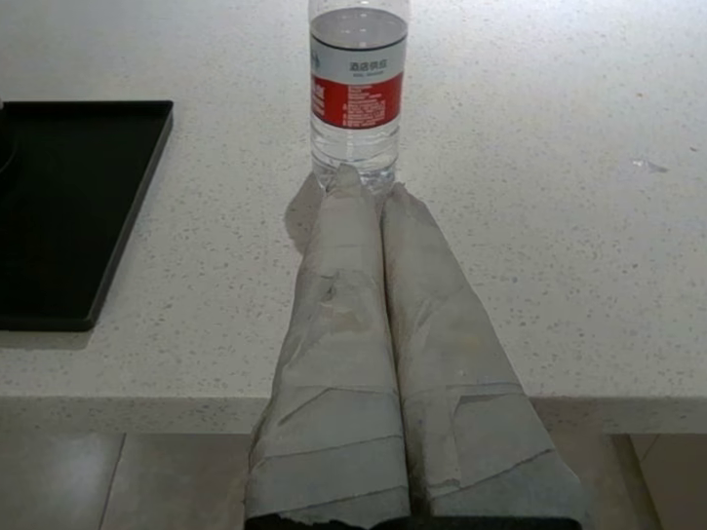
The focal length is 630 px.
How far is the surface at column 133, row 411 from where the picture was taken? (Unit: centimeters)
approximately 35.2 centimeters
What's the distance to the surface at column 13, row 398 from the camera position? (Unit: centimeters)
approximately 34.7 centimeters
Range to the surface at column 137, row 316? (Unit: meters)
approximately 0.385 meters
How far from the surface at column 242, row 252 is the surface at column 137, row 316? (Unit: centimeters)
approximately 8.2 centimeters
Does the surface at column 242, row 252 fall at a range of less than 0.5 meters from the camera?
yes
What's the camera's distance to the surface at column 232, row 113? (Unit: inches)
approximately 21.6 inches
